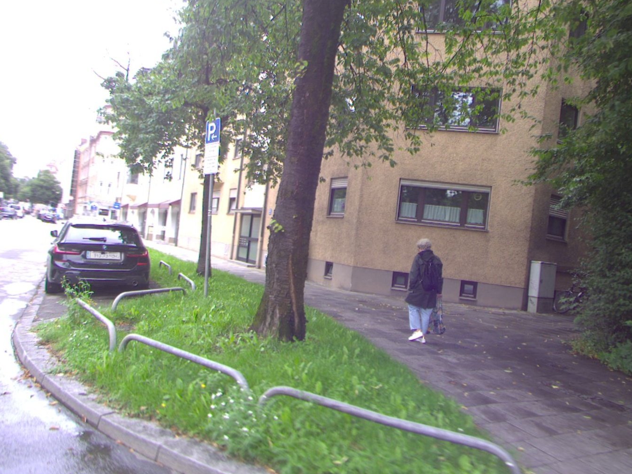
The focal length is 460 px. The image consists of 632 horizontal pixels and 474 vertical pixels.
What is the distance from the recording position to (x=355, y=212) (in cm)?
1433

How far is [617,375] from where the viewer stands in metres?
6.40

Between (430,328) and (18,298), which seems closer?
(430,328)

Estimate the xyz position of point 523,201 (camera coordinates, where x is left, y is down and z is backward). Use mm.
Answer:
(-5928, -986, -12923)

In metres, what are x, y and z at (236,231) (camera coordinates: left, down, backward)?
(3.89, -0.24, -23.06)

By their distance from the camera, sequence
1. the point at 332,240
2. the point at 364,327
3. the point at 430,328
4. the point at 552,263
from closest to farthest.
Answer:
the point at 430,328, the point at 364,327, the point at 552,263, the point at 332,240

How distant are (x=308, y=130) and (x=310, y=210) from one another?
0.88 m

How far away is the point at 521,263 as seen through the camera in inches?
506

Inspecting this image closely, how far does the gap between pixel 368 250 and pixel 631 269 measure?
799 cm

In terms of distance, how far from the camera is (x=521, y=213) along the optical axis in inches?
508

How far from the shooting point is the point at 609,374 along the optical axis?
632cm

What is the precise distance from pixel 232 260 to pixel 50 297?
14502 millimetres

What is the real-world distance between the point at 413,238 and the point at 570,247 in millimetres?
4908

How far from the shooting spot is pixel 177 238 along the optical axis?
3246 cm

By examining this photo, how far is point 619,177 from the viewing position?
285 inches

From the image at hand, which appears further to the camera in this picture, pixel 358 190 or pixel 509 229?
pixel 358 190

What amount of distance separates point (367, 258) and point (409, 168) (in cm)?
291

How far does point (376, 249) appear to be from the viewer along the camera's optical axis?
46.0ft

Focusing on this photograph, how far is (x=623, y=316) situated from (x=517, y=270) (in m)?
5.63

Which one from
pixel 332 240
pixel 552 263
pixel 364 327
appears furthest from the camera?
pixel 332 240

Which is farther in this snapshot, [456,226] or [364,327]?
[456,226]

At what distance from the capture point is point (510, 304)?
42.4 feet

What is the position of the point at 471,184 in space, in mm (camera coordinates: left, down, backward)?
(-4560, -1497, -13376)
